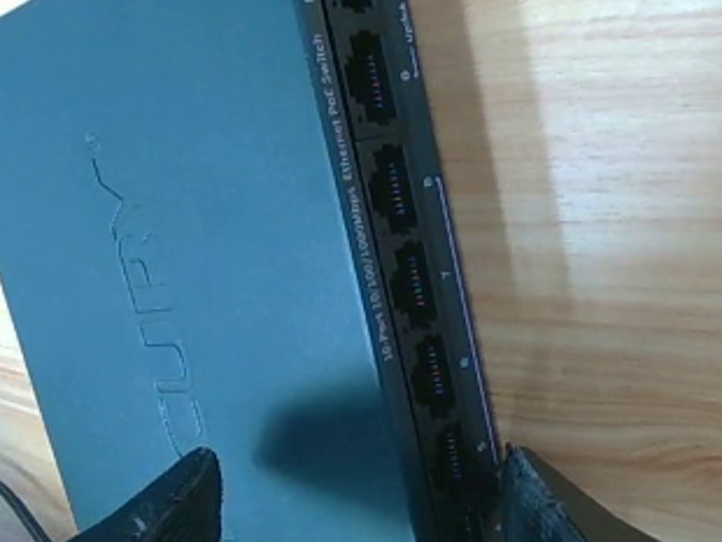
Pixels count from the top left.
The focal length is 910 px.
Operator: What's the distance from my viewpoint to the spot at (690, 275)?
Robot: 12.3 centimeters
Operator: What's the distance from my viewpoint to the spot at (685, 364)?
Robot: 12.6 centimeters
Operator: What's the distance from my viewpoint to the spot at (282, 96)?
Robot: 12.7 centimeters
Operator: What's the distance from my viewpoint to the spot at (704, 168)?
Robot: 11.8 centimeters
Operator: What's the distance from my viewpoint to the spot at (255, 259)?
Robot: 13.8 centimeters
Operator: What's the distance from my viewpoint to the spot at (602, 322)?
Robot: 13.3 centimeters
